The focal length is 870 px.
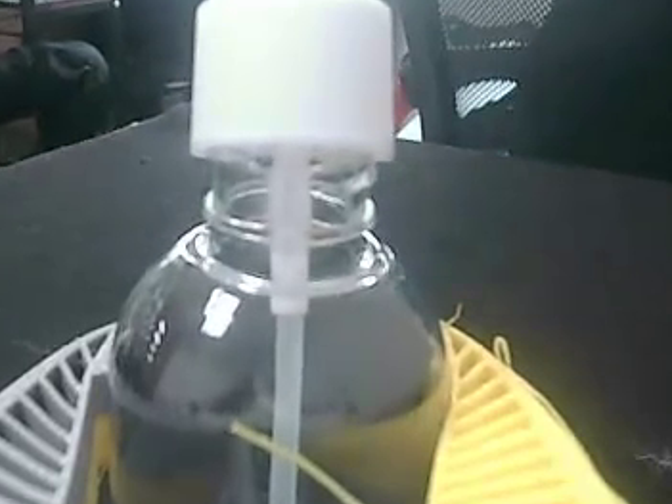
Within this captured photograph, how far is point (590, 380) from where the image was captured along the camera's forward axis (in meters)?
0.292

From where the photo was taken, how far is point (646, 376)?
294 millimetres

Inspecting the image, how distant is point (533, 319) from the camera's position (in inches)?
12.89

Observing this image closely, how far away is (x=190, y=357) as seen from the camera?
104mm

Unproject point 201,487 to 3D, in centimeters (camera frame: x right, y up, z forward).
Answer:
(-1.6, -2.7, 10.3)

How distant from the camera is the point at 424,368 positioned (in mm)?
111

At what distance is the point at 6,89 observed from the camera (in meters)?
1.685

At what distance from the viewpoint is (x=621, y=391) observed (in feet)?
0.937

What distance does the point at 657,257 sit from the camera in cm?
37.2

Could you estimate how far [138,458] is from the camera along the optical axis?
10.7cm
